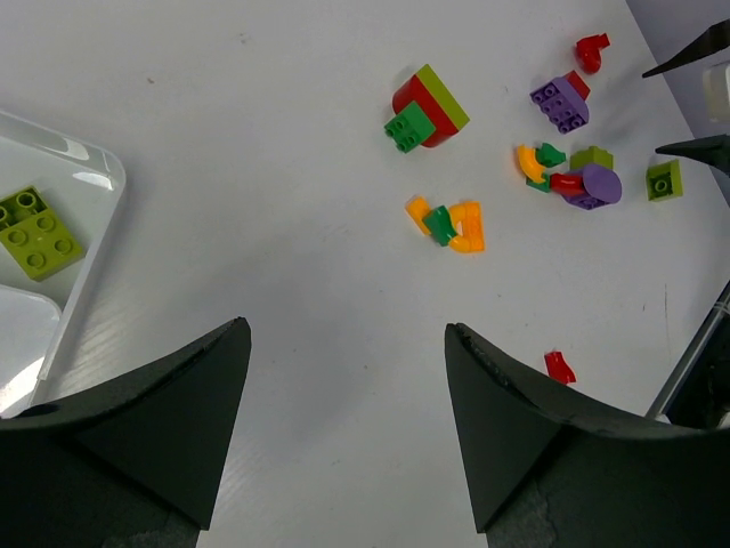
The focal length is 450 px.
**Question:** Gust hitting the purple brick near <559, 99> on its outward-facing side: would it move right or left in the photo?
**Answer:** left

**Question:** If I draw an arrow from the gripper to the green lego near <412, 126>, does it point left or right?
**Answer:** right

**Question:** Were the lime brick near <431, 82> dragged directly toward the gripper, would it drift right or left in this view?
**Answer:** left

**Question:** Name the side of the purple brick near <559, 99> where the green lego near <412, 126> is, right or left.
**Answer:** left

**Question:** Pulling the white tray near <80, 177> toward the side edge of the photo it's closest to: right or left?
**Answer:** left

